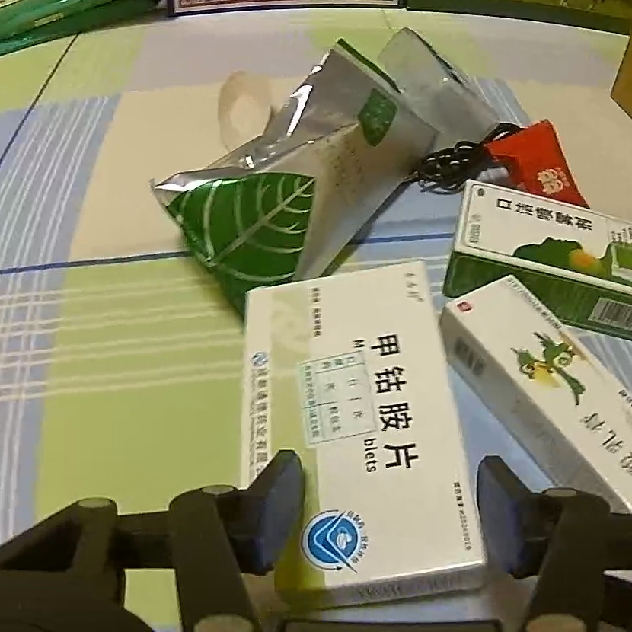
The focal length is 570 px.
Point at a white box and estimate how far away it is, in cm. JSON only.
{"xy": [587, 432], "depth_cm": 19.4}
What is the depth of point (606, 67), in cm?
47.2
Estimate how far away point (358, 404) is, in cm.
17.7
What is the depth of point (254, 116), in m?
0.324
